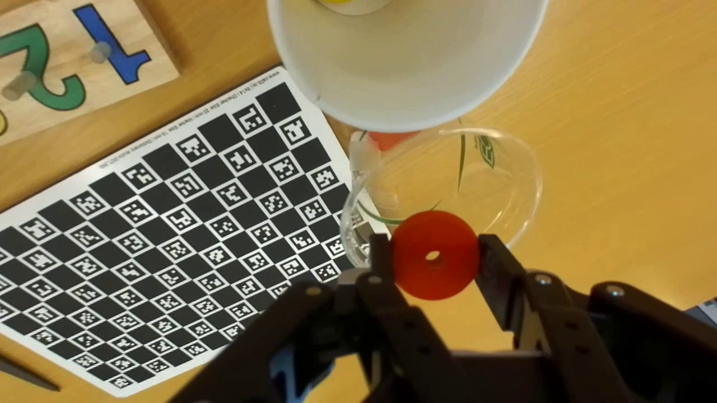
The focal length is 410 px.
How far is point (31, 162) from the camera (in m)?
0.246
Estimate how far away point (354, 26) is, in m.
0.211
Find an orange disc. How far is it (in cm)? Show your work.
Position in the image: (437, 277)
Edges: (433, 210), (438, 300)
Size in the image = sqrt((438 - 433)^2 + (300 - 210)^2) = 90 px
True size: about 3.7 cm
Depth = focal length * true size / size in the image = 410 * 3.7 / 90 = 16.9 cm
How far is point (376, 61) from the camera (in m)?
0.184
